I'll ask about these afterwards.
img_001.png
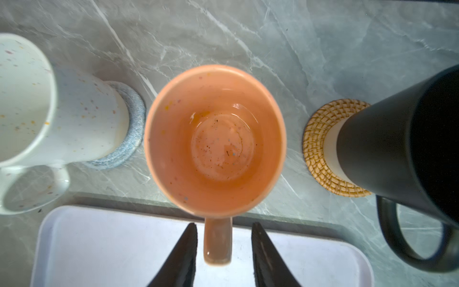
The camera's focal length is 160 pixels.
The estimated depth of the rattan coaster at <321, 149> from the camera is 0.190 meters.
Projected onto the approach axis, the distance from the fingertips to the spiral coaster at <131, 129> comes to 0.128 meters.
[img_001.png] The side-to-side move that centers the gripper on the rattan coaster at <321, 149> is 0.116 meters right.
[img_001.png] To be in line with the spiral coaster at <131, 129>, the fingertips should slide 0.115 meters left.
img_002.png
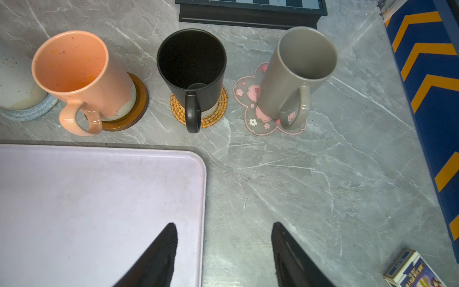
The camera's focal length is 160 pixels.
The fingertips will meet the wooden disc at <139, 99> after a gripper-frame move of 0.150 meters left, 0.015 meters up and 0.229 meters forward.
